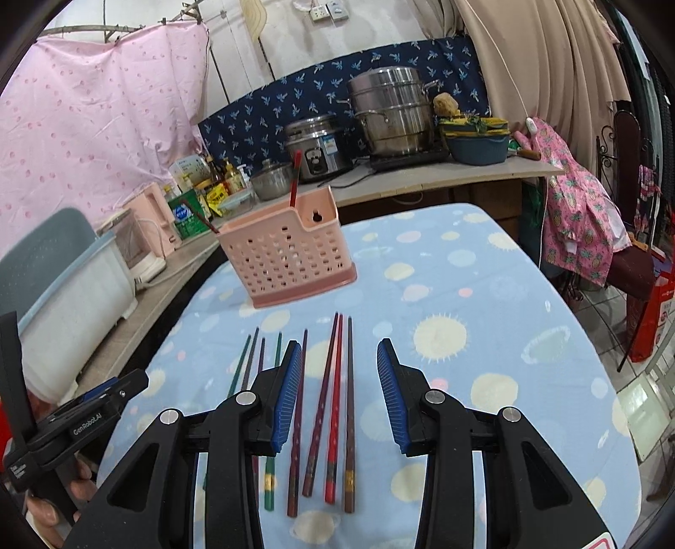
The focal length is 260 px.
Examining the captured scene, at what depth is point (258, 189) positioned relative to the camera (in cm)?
95.7

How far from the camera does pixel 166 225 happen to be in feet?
2.327

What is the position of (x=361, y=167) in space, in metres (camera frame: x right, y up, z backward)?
(0.092, 0.489, -1.018)

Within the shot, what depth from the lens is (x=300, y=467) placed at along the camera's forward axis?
196mm

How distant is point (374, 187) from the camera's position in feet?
2.352

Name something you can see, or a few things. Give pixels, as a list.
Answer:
- chair (631, 271)

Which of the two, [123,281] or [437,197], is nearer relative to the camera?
[123,281]

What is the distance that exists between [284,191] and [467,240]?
0.763 meters

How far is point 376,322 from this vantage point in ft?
1.068

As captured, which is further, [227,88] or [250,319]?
[227,88]

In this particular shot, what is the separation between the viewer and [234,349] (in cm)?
36.4

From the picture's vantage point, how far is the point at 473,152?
2.150ft

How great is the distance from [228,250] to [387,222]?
34.3 centimetres

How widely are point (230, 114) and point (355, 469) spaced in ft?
4.751

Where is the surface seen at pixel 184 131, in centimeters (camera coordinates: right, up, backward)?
(-76.7, 75.5, -96.6)

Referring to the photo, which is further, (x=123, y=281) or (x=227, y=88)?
(x=227, y=88)

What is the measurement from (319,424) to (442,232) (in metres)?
0.391

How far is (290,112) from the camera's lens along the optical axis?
3.393ft
